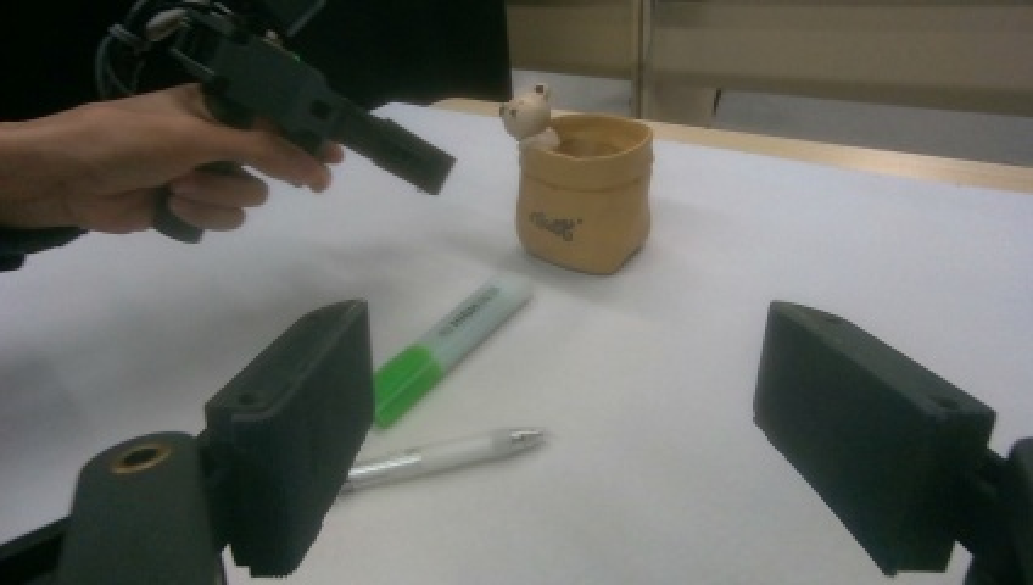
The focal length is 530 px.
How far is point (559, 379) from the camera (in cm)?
26.1
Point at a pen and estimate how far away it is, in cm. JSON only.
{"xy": [417, 461], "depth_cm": 22.0}
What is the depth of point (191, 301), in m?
0.354
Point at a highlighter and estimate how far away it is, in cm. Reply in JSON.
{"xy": [410, 374], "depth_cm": 25.5}
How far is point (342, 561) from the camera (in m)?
0.197
